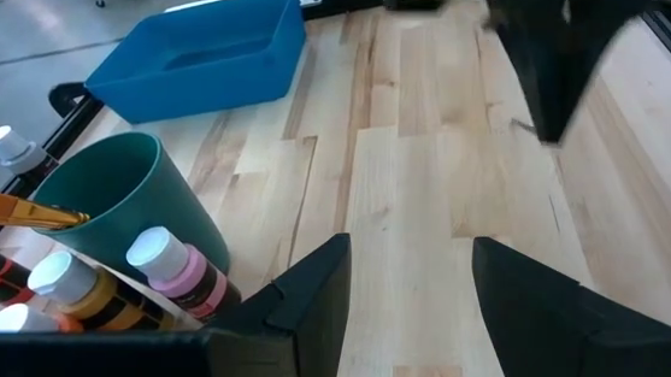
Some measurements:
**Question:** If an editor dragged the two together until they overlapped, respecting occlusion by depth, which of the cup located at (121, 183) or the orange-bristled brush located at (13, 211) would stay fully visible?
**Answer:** the orange-bristled brush

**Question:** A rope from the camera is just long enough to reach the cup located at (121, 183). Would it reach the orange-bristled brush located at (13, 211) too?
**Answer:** yes

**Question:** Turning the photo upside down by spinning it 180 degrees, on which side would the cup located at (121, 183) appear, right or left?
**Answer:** right

